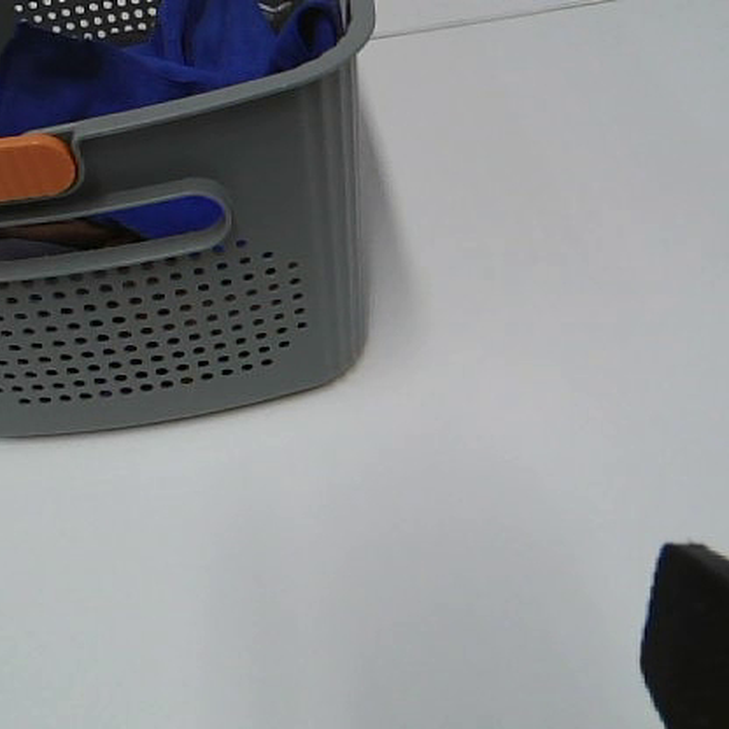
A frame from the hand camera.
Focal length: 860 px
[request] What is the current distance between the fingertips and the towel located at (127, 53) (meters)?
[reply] roughly 0.441 m
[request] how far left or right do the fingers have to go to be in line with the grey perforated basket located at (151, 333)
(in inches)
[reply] It's 2.7 in left.
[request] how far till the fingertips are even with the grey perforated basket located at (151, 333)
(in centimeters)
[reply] 28.3 cm along the approach axis.
